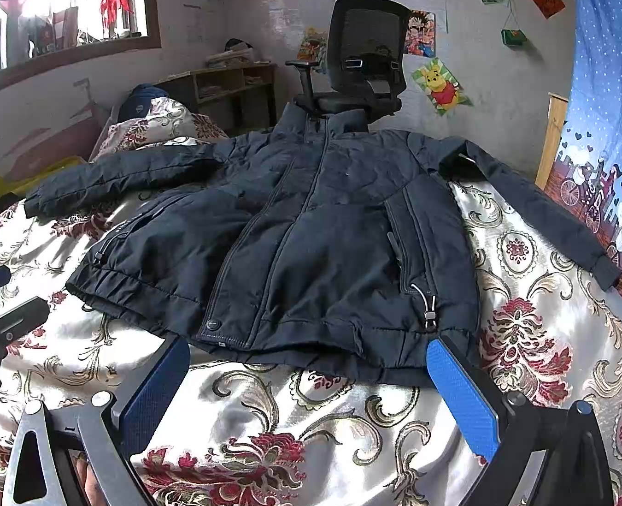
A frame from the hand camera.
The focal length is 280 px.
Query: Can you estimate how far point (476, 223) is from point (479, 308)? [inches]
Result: Approximately 7.1 in
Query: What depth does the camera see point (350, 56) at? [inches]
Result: Approximately 39.1 in
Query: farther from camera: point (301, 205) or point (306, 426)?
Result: Point (301, 205)
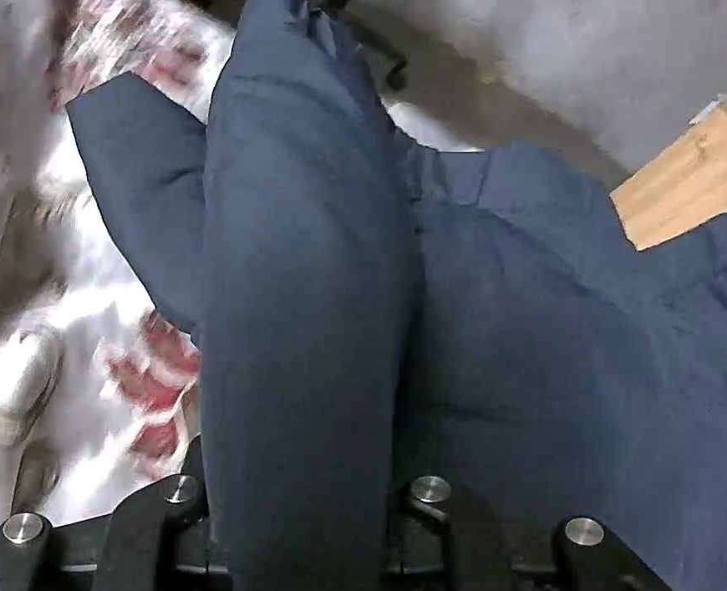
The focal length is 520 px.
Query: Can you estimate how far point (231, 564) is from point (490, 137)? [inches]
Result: Approximately 67.4 in
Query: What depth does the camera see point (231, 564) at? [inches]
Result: Approximately 2.8 in
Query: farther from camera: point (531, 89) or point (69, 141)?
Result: Point (531, 89)
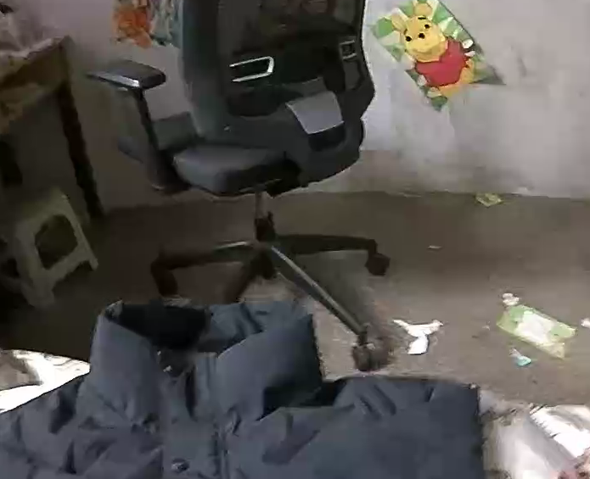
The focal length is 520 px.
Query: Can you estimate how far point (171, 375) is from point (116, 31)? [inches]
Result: Approximately 57.7 in
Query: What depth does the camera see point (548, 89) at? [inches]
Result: Approximately 67.1 in
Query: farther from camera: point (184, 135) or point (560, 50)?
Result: Point (560, 50)
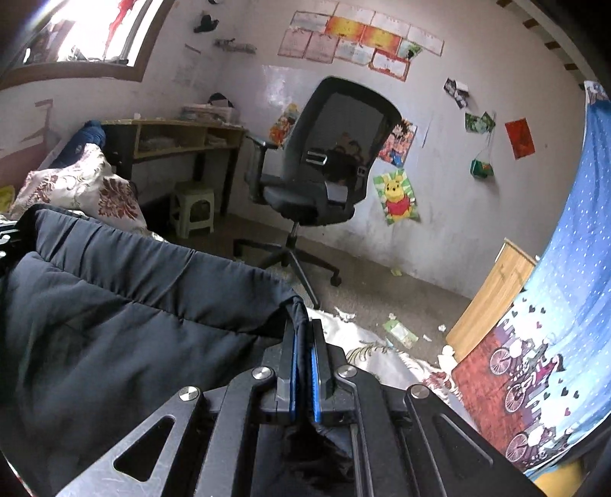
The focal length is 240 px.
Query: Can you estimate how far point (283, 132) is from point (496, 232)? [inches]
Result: Approximately 75.0 in
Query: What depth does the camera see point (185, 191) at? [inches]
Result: Approximately 50.3 in
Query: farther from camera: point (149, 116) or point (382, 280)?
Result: Point (382, 280)
